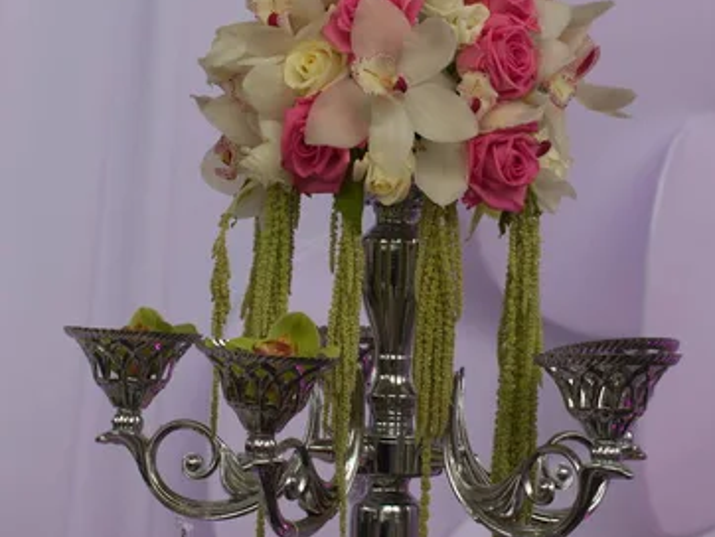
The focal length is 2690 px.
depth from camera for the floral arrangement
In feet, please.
5.2 feet
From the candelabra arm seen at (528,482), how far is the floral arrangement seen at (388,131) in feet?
0.8 feet
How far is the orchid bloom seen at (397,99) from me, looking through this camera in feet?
5.2 feet
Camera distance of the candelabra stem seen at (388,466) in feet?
5.5 feet
